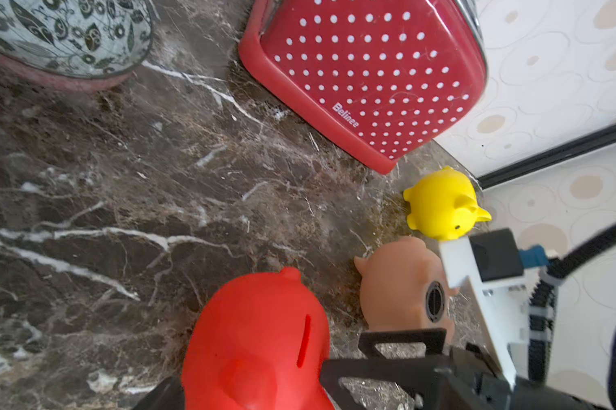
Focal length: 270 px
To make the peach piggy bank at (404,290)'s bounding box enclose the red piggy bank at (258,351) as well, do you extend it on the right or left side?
left
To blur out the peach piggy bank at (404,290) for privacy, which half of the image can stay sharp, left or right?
left
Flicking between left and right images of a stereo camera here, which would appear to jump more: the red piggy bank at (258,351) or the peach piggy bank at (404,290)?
the red piggy bank
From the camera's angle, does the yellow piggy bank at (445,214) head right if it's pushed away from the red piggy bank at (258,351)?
yes
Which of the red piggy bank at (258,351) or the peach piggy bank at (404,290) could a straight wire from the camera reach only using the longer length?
the peach piggy bank
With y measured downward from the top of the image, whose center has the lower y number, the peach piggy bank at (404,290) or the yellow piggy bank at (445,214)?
the yellow piggy bank
